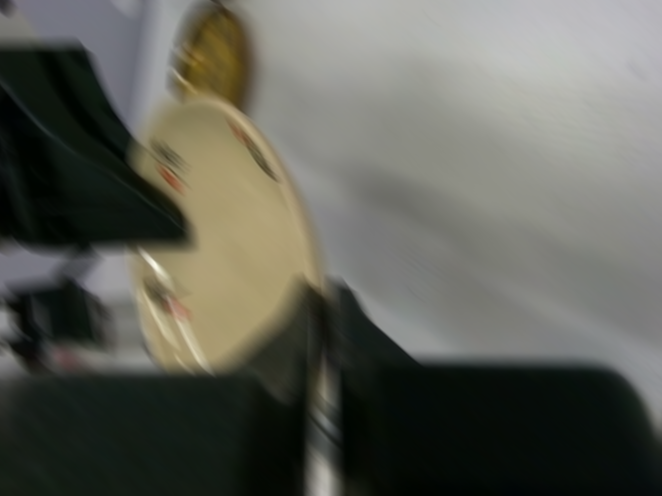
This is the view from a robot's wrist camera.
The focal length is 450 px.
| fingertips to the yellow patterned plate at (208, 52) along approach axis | 38.4 centimetres |
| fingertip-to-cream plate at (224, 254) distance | 7.5 centimetres |
